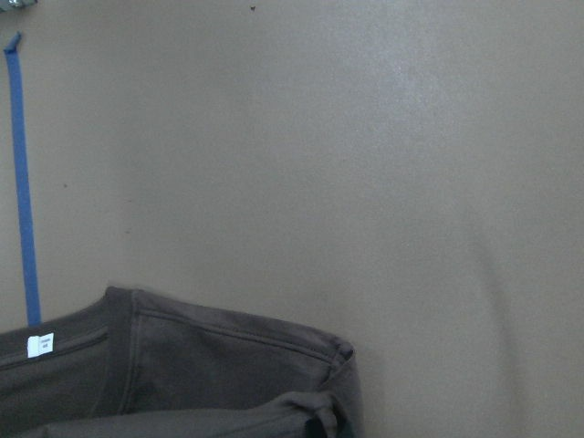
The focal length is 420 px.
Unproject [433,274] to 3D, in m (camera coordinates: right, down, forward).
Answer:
(0.083, 0.033, 0.248)

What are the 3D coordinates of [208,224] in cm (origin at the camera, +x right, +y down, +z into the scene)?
(-5.5, 0.5, 27.2)

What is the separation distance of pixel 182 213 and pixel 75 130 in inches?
3.99

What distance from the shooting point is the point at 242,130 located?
0.913 ft

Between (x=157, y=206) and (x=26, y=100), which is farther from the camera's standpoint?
(x=26, y=100)

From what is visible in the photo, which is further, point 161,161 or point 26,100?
point 26,100

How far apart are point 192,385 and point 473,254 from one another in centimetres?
18.5

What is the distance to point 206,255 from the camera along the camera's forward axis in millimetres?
269

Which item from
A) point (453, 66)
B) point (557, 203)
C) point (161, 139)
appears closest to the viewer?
point (557, 203)

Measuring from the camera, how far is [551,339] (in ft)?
0.768

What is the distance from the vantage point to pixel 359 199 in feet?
0.856

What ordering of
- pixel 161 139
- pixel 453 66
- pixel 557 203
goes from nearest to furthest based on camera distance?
pixel 557 203, pixel 453 66, pixel 161 139

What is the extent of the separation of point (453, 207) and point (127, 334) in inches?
8.52

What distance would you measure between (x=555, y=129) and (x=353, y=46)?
5.26 inches

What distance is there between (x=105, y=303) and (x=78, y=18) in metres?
0.208

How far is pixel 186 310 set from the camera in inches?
10.39

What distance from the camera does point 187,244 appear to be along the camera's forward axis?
0.272 metres

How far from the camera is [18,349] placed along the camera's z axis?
0.276 m

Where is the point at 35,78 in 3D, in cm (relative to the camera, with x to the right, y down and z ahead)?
(-18.8, -10.2, 30.6)

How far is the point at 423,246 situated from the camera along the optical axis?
25.1 centimetres

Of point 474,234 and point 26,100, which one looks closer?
point 474,234

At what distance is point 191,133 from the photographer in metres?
0.283

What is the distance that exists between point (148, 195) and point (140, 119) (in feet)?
0.179
